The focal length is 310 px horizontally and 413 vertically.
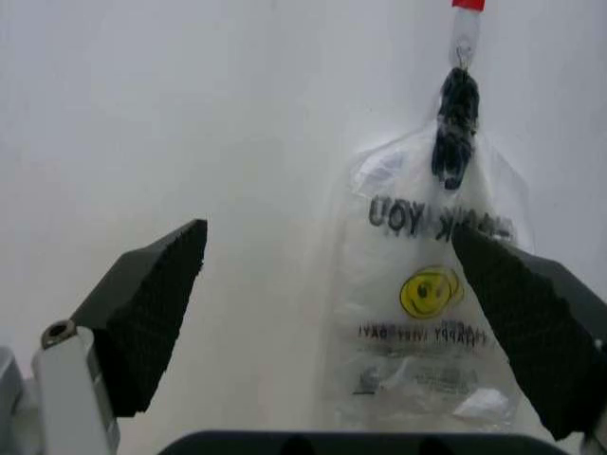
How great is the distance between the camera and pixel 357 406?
19.10 inches

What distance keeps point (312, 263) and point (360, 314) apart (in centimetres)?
9.8

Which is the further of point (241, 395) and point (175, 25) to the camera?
point (241, 395)

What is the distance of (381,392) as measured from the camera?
498 millimetres

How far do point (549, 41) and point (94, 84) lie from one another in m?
0.683

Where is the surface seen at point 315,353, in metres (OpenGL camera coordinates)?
(0.022, -0.163, -0.539)

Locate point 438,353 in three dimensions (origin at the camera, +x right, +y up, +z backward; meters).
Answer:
(0.231, -0.159, -0.524)

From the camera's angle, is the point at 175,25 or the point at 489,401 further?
the point at 489,401

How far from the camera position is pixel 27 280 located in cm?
46.4

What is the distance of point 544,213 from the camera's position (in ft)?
1.764

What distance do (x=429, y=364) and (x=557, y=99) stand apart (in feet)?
1.273

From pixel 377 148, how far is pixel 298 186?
13.1 centimetres

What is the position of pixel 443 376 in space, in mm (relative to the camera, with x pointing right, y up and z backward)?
(240, -189, -524)

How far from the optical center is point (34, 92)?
0.416 meters

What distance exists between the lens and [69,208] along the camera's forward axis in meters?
0.451

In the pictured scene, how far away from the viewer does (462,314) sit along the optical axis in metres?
0.518

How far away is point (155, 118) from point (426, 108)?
1.335 feet

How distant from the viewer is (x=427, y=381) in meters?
0.520

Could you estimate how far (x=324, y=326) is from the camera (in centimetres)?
53.0

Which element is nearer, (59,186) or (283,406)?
(59,186)

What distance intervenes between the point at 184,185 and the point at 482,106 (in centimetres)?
47.3
